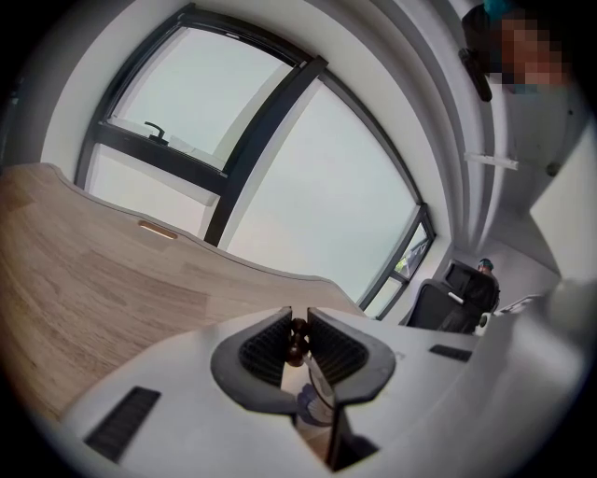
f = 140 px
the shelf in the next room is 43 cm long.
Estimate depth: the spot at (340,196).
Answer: 91.8 cm
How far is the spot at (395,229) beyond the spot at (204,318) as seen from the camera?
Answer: 113.7 cm
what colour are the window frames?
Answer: dark grey or black
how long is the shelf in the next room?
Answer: it's 43 cm long.
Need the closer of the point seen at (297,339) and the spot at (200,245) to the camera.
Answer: the point seen at (297,339)
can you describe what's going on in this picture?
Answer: it's a fisheye view of a room with big dark-framed windows and a wooden surface on the left. black gripper jaws are at the bottom, with a small dark brown shiny object between them. someone is sitting near a black chair in the background on the right, and part of another person is blurred out at the top right.
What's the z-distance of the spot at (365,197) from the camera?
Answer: 100.3 cm
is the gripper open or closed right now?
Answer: it's nearly closed, with its jaws around a small dark brown object.
